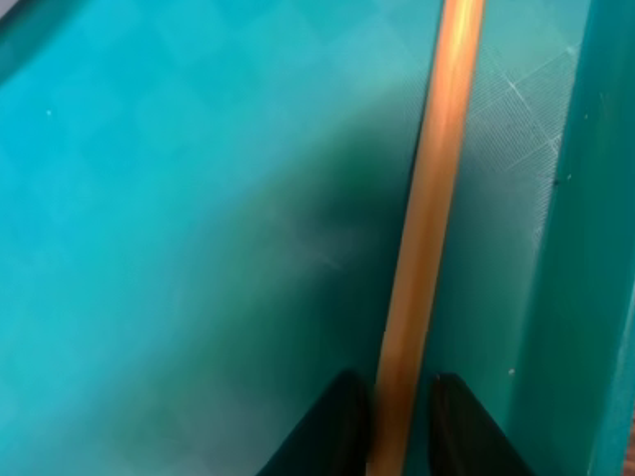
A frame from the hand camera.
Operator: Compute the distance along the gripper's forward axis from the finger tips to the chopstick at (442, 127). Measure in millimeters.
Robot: ~24 mm
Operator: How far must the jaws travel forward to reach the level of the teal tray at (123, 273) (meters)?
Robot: ~0.016 m
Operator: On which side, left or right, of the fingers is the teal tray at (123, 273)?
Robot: left
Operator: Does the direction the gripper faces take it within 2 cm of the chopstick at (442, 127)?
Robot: no
